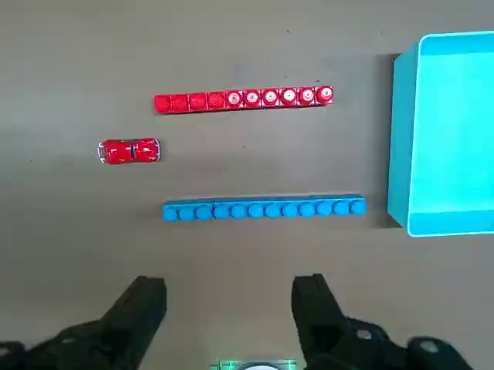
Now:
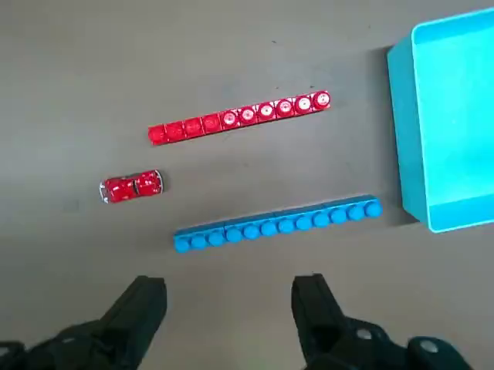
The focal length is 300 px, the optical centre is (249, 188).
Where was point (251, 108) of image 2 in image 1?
[256, 91]
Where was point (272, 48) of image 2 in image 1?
[286, 37]
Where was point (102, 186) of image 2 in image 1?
[100, 146]
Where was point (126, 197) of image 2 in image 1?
[122, 160]
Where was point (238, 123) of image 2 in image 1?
[241, 104]
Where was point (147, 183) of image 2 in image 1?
[145, 149]
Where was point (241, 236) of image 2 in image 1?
[228, 214]
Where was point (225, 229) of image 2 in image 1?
[213, 205]
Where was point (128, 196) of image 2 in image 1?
[125, 159]
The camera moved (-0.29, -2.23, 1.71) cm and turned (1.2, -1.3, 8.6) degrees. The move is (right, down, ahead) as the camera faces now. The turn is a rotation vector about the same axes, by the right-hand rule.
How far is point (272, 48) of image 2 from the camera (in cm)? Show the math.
Same point in image 1: (286, 37)
Lens distortion: small
Corrected for the turn = (286, 37) rotated by (-1.2, 1.3, -8.6) degrees = (270, 40)
Shift in y = 40 - 48 = -8 px, too small to triangulate
Depth by eye: about 51.8 cm
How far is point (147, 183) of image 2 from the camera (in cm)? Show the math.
Same point in image 1: (145, 149)
Lens distortion: small
Corrected for the turn = (145, 149) rotated by (-1.2, 1.3, -8.6) degrees = (149, 171)
Shift in y = 171 - 183 = -12 px
Pixels from centre = 171 - 188 = -17 px
Depth = (focal length * move down - pixels from centre * move ahead) / shift = (300 * (-2.23) - (-17) * 1.71) / (-12) = (-669 - (-29.07)) / (-12) = -639.93 / (-12) = 53.3 cm
